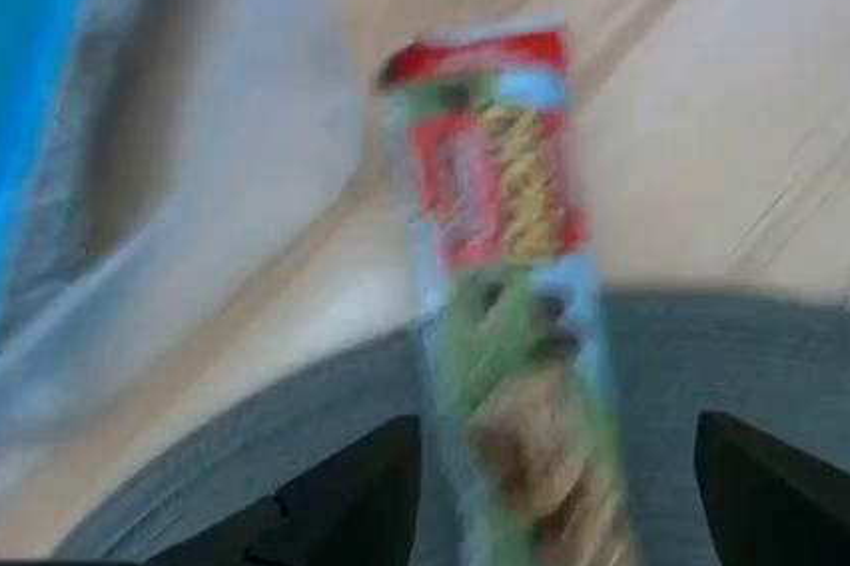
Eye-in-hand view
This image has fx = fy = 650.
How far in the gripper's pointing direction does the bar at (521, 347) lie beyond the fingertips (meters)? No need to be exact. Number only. 0.02
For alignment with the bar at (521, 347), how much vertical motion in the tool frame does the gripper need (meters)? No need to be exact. up by 0.01
